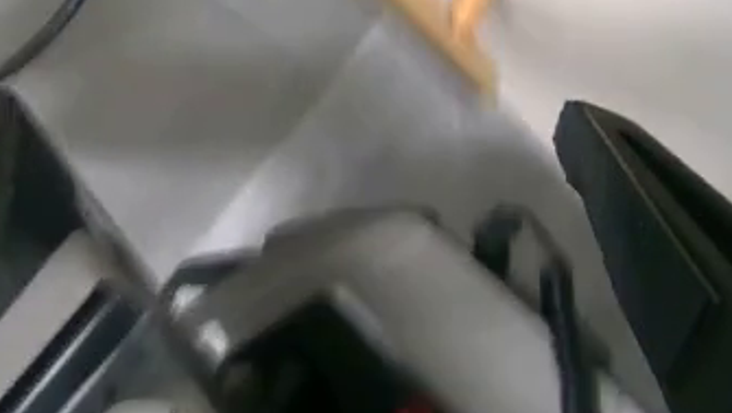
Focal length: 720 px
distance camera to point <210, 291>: 80 cm
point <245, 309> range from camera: 77 cm
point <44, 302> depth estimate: 49 cm
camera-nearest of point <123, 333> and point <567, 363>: Point <123, 333>
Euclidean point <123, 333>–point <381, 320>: 29 cm
